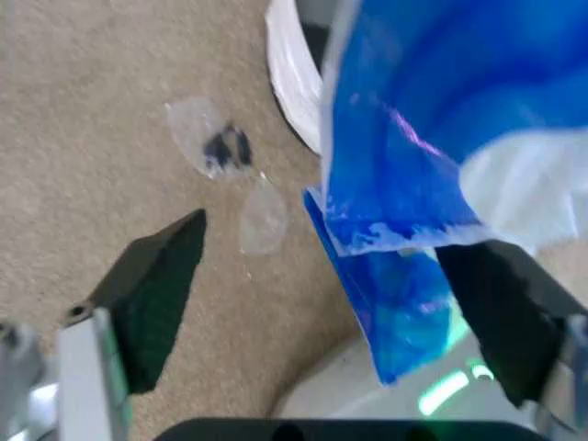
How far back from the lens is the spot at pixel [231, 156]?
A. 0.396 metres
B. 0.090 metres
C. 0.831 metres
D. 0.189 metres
A
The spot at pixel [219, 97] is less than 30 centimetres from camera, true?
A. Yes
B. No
B
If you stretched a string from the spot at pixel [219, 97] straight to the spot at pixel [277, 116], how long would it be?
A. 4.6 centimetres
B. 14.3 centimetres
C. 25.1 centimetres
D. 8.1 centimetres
D
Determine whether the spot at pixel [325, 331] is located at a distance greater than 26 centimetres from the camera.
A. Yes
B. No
A
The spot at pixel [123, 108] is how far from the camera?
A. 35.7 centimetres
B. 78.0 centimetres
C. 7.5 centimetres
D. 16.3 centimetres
A
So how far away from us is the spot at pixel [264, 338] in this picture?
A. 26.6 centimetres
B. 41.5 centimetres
B
